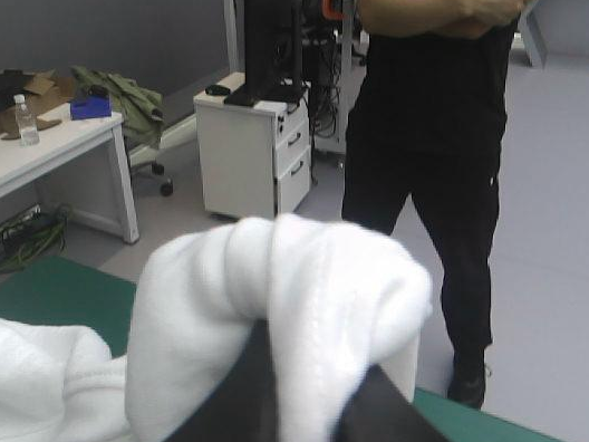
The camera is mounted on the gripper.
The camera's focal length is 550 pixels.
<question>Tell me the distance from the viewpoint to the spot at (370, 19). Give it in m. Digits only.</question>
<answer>1.23</answer>
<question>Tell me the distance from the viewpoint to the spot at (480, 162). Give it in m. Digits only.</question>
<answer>1.32</answer>
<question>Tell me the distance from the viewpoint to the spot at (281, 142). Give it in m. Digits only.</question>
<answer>2.49</answer>
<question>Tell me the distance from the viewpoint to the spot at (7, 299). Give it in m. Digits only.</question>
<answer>0.99</answer>
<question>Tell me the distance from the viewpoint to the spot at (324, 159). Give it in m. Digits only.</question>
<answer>3.30</answer>
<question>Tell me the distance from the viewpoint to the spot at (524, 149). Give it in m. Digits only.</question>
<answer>3.16</answer>
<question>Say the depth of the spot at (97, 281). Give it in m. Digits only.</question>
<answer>1.02</answer>
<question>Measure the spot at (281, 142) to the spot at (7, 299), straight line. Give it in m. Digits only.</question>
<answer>1.65</answer>
